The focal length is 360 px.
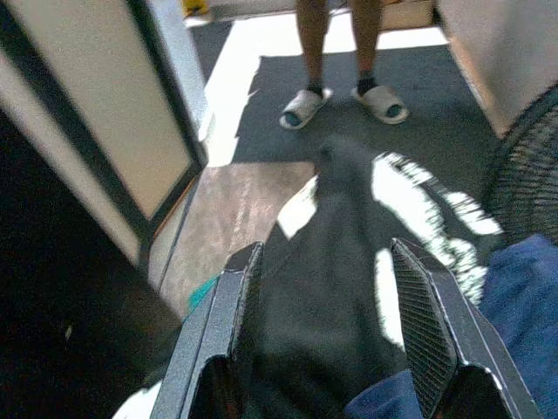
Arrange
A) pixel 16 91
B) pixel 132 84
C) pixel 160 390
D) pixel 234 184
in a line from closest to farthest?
pixel 160 390, pixel 16 91, pixel 132 84, pixel 234 184

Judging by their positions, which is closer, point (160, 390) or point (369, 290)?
point (160, 390)

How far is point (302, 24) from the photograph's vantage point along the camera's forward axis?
3.356 ft

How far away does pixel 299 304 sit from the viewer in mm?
172

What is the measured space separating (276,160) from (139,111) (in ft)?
1.310

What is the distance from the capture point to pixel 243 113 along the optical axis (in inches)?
48.31

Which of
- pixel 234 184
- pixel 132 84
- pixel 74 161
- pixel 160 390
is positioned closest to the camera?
pixel 160 390

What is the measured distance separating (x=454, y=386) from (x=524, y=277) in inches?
6.78

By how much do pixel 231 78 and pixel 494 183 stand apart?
1.189 meters

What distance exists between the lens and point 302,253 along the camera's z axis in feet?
0.647

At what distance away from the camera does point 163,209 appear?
95.9 cm

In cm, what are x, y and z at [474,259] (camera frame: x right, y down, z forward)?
(11.9, 3.0, 21.9)

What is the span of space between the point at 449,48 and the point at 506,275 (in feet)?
4.618

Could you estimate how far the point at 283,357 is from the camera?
155 mm

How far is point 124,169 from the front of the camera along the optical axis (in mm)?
818

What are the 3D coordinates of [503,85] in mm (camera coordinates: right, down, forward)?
(627, -353, 1000)

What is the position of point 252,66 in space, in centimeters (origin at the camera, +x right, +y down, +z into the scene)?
(-11.7, -57.4, 142.3)

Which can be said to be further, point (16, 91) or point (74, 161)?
point (74, 161)

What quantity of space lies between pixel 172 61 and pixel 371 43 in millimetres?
583

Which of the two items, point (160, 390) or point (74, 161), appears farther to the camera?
point (74, 161)

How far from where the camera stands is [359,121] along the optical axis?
1.131 metres

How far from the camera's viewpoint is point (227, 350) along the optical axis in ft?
0.222

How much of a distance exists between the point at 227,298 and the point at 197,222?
0.905 m
